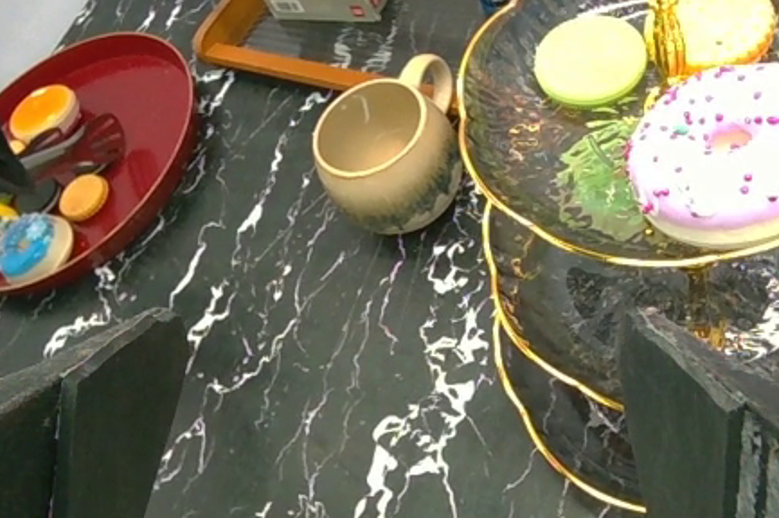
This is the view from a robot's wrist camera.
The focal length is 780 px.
Along the line the hand is pointing, how far ahead of the fingertips does the yellow round sweet seen at column 725, row 17 lie in centimetres? No need to be exact.
Still 17cm.
Say whether the arm needs to shift left or right to align with the flat green round sweet seen at column 589, row 60.
Right!
Robot, how far forward along the gripper's pointing direction is the flat green round sweet seen at column 589, row 60 from your fingertips in centimetres? No need to be exact.
Approximately 17cm.
